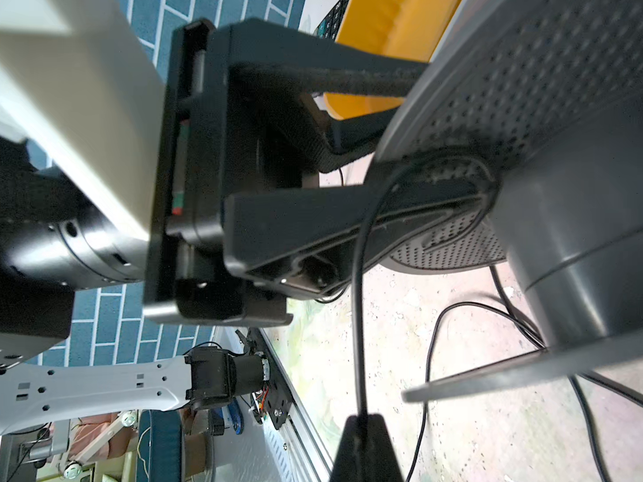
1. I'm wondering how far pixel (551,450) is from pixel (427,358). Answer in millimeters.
116 mm
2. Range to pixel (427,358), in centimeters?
28.1 cm
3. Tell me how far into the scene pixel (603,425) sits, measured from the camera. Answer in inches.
6.5 in
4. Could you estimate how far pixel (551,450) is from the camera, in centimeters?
18.7 cm
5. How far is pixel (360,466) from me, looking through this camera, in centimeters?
6.9 cm
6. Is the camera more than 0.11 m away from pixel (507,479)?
yep
